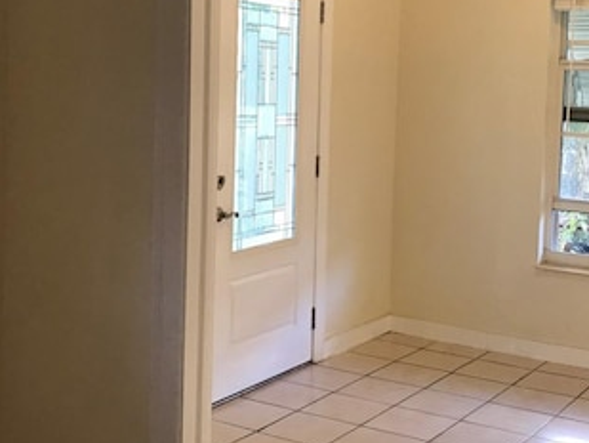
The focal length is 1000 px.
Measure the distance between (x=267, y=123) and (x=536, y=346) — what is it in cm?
193

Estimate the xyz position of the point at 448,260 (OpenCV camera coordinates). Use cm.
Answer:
(85, 21, 552)

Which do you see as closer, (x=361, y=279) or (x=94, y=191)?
(x=94, y=191)

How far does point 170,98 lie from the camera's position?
2.98m

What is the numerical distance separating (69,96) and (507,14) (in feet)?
9.14

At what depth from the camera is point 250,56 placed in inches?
174

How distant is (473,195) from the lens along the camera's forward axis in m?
5.39

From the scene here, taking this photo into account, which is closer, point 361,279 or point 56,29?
point 56,29

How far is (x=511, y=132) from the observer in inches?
206

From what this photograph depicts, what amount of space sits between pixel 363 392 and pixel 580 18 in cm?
221

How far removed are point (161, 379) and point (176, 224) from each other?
49cm

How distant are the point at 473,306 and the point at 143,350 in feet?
8.98

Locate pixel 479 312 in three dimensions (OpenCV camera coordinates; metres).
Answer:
(1.00, 0.49, 5.46)

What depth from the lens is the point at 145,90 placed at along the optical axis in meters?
3.03

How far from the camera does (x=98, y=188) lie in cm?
317

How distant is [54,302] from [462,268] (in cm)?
275

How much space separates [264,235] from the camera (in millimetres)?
4675

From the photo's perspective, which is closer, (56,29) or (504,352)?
(56,29)

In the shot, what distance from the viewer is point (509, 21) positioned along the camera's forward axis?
5.17 metres

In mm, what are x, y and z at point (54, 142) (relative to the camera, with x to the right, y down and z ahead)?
(-777, -257, 3241)

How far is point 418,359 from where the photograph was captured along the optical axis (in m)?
5.25
